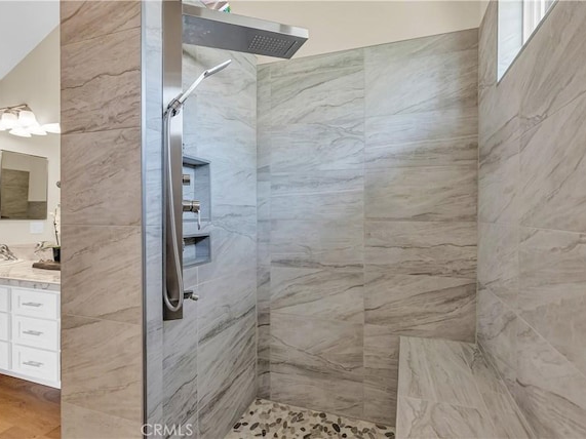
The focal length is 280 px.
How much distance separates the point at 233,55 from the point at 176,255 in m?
1.28

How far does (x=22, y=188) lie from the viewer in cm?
257

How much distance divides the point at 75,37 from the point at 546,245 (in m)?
1.82

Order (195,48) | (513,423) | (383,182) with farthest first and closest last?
(383,182) → (195,48) → (513,423)

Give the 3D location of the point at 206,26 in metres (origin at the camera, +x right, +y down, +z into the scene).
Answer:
(-0.37, -0.84, 1.25)

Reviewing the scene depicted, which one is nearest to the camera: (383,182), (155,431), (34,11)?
(155,431)

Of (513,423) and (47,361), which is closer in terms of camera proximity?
(513,423)

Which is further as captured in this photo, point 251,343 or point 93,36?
point 251,343

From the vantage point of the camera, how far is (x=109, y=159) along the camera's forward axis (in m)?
1.11

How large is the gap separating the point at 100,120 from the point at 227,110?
705mm

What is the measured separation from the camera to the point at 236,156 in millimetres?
1756

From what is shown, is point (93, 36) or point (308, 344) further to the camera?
point (308, 344)

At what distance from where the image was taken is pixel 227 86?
167 cm

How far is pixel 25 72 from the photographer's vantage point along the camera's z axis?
8.38 feet

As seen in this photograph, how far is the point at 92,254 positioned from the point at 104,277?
0.10 m

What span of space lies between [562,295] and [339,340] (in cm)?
131

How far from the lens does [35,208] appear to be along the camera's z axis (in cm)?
259

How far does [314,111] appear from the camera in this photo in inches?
72.2

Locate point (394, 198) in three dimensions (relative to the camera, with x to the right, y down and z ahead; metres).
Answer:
(0.61, -0.13, 1.67)

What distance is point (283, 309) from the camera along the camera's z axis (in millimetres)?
1933

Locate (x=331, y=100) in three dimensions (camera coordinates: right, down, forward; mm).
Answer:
(252, -761, 1797)

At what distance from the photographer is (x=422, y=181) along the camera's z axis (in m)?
1.61

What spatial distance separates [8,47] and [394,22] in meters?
3.09
